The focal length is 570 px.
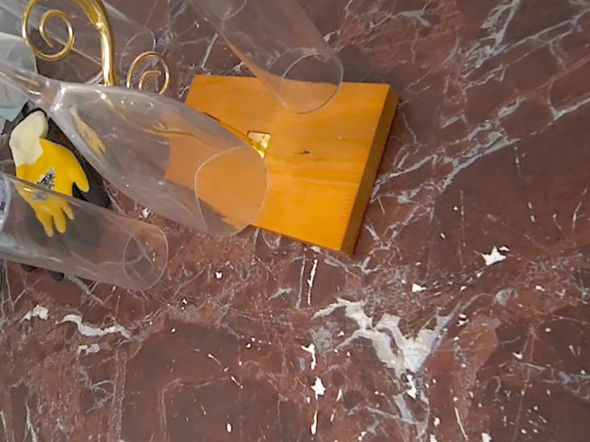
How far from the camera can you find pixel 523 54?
0.41 metres

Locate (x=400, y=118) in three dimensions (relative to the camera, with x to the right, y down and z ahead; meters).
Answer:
(0.074, -0.074, 0.443)

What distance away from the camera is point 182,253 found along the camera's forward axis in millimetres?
529

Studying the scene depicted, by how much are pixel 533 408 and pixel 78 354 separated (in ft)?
1.36

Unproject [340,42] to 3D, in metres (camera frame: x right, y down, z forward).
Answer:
(0.034, -0.143, 0.491)

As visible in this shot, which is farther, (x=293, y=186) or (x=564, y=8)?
(x=293, y=186)

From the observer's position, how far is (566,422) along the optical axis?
34.6 cm

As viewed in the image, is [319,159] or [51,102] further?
[319,159]

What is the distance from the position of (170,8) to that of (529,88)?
1.343 ft

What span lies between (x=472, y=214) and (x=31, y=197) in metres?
0.28

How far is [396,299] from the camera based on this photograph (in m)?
0.41

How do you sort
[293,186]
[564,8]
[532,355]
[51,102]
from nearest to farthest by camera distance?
[51,102] → [532,355] → [564,8] → [293,186]

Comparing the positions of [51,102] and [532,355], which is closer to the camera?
[51,102]

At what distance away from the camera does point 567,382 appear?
0.35m

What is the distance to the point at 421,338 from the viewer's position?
39.6 cm

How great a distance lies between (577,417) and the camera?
0.34 m

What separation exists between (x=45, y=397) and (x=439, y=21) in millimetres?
507

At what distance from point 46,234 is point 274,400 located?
0.21 meters

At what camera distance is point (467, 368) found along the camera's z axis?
37.7cm

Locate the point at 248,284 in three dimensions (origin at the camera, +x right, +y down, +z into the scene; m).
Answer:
(-0.043, 0.047, 0.478)

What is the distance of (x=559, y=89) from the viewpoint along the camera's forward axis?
389mm

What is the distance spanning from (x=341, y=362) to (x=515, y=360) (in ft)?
0.36

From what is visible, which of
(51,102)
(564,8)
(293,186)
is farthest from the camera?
(293,186)
